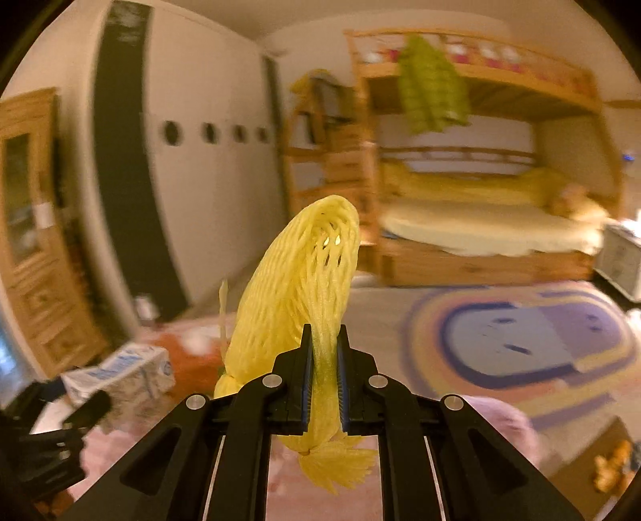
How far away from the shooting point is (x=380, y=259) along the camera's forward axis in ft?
4.29

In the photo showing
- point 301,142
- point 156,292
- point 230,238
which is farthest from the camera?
point 301,142

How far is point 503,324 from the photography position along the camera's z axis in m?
0.87

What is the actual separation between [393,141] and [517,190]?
1.34 metres

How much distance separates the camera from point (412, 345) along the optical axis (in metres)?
0.91

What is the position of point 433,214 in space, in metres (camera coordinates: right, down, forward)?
(0.622, -0.334, 1.287)

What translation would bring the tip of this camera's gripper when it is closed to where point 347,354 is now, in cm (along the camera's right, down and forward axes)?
(0.8, -0.4, -3.5)

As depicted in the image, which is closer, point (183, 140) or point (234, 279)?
point (183, 140)

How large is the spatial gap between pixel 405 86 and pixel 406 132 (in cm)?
129.5

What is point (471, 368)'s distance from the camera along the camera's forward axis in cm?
72.1

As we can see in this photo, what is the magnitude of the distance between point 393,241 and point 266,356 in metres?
1.20

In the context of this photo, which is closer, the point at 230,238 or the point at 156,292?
the point at 156,292

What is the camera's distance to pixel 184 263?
1.29 meters

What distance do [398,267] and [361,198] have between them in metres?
0.55

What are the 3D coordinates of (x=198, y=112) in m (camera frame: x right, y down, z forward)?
(-0.835, -1.068, 1.226)

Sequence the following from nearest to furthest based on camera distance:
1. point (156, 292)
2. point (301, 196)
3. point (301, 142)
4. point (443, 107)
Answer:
point (443, 107)
point (156, 292)
point (301, 196)
point (301, 142)

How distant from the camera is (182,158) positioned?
1.19m

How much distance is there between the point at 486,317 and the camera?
3.107 feet

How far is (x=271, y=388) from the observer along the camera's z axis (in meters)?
0.07

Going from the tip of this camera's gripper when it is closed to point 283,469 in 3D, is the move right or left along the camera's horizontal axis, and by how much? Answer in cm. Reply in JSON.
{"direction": "left", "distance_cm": 4.4}

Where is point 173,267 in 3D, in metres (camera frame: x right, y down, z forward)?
(-0.848, -0.032, 1.203)

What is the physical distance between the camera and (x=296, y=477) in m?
0.18

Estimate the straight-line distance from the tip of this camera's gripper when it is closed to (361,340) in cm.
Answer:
91.5

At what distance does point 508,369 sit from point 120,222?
1736 mm

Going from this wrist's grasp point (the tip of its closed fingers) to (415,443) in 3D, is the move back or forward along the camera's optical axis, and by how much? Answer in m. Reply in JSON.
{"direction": "back", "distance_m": 0.080}

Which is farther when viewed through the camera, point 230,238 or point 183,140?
point 230,238

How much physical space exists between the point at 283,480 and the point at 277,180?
248.2cm
